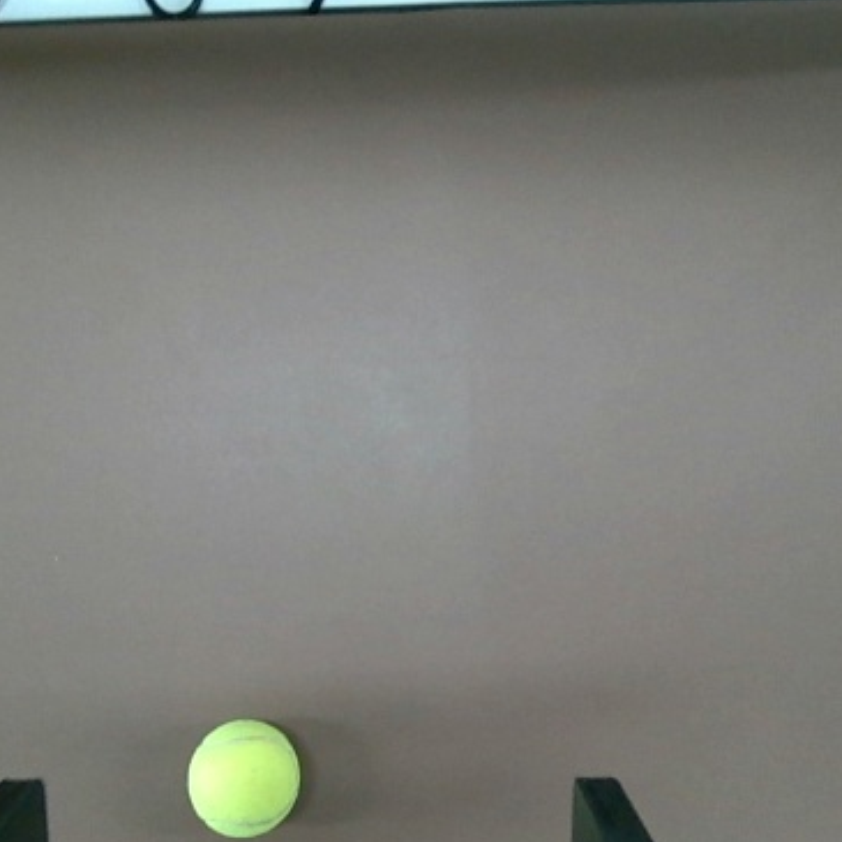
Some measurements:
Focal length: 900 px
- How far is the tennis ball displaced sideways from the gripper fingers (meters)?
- Left: 0.059 metres
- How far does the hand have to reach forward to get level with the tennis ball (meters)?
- 0.332 metres
